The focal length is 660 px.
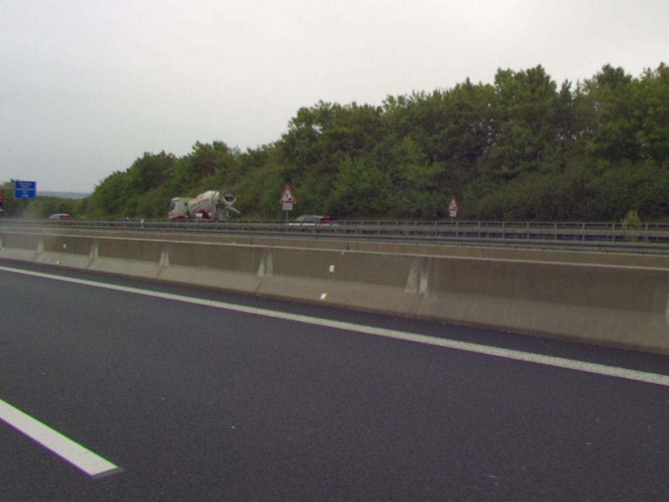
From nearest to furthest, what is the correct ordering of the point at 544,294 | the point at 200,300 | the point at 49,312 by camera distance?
the point at 544,294 → the point at 49,312 → the point at 200,300

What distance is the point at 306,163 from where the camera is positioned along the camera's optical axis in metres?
74.0

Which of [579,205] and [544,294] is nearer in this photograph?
[544,294]

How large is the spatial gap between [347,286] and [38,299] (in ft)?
18.3

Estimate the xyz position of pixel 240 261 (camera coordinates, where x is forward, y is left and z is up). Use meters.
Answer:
(12.09, 1.62, -0.16)

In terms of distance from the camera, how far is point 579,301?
7.05 meters

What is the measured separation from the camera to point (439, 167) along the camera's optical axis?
58.5 m

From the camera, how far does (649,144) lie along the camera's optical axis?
143 feet

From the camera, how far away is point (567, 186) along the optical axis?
151 ft

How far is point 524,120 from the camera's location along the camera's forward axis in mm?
53591

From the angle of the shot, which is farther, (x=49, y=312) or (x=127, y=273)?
(x=127, y=273)

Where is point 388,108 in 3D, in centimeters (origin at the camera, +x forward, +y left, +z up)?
(6518, -548, 1382)

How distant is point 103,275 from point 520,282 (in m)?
11.1

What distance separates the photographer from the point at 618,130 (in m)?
44.6

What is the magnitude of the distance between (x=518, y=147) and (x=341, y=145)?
21541 millimetres

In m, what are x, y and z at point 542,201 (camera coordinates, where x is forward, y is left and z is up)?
(47.33, -15.40, 3.52)

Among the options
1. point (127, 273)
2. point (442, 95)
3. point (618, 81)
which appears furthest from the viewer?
point (442, 95)

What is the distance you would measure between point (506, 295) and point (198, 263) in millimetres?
7027

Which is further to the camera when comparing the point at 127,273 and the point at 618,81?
the point at 618,81

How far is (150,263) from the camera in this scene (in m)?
14.6

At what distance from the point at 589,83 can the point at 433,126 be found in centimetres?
1613

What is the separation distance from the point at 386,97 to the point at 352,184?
1118cm

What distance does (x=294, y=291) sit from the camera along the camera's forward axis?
10668mm
